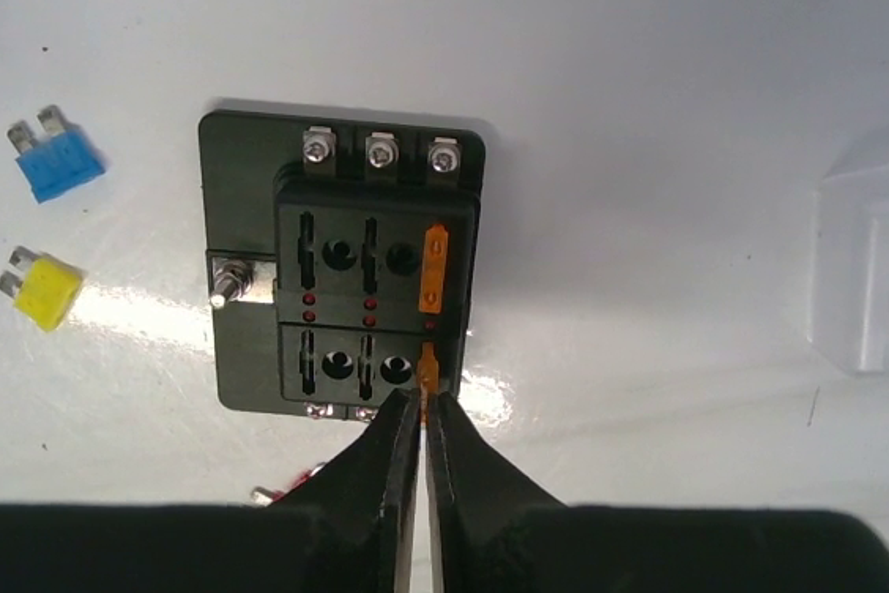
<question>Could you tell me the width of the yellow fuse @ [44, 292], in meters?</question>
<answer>It's about 0.020 meters across.</answer>
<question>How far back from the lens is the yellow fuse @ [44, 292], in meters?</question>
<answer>Close to 0.172 meters.</answer>
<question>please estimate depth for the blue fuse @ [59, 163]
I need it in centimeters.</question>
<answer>15.6 centimeters, roughly.</answer>
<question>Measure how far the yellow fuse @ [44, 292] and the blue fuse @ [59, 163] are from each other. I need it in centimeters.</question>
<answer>About 3.8 centimeters, straight-line.</answer>
